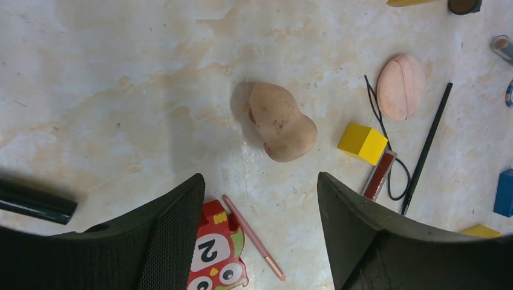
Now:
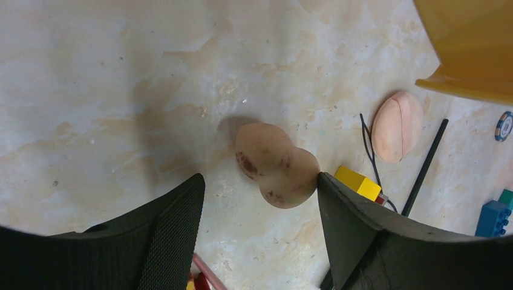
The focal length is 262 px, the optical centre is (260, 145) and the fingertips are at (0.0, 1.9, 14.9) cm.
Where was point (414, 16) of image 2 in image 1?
out of view
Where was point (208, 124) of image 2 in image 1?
[232, 80]
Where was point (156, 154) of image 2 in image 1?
[192, 104]
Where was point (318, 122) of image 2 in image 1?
[326, 82]
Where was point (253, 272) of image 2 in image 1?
[276, 218]
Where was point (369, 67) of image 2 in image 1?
[369, 33]
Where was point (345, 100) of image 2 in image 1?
[350, 62]
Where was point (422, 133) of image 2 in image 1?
[427, 96]
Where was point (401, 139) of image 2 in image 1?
[405, 98]
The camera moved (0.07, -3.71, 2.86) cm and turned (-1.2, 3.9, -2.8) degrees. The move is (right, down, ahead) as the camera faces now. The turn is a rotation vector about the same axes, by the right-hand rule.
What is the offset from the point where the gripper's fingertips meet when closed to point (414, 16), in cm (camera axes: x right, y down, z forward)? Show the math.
Same point in image 1: out of view, so can't triangulate
Depth by eye ≈ 20.4 cm
Right of the camera = (x − centre x) × depth / focal length = (414 − 260) × 20.4 / 262 = 12.0 cm
Down from the camera = (y − centre y) × depth / focal length = (16 − 145) × 20.4 / 262 = -10.0 cm
Offset = (right, down, depth) − fingertips = (12.0, -10.0, 20.4) − (0.0, 1.9, 14.9) = (12.0, -11.9, 5.5) cm
Between the fingers? no
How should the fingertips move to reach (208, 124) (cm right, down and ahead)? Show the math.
Same point in image 1: (232, 80)
Lens distortion: small
Corrected for the turn = (232, 80) rotated by (1.2, -3.9, 2.8) degrees = (217, 72)
Shift in y = 72 − 124 = -52 px
Pixels from centre = 72 − 145 = -73 px
Depth = (focal length × move down − pixels from centre × move ahead) / shift = (262 × (-3.71) − (-73) × 2.86) / (-52) = (-972.02 − (-208.78)) / (-52) = -763.24 / (-52) = 14.7 cm
Right of the camera = (x − centre x) × depth / focal length = (208 − 260) × 14.7 / 262 = -2.9 cm
Down from the camera = (y − centre y) × depth / focal length = (124 − 145) × 14.7 / 262 = -1.2 cm
Offset = (right, down, depth) − fingertips = (-2.9, -1.2, 14.7) − (0.0, 1.9, 14.9) = (-2.9, -3.1, -0.2) cm
Between the fingers? no
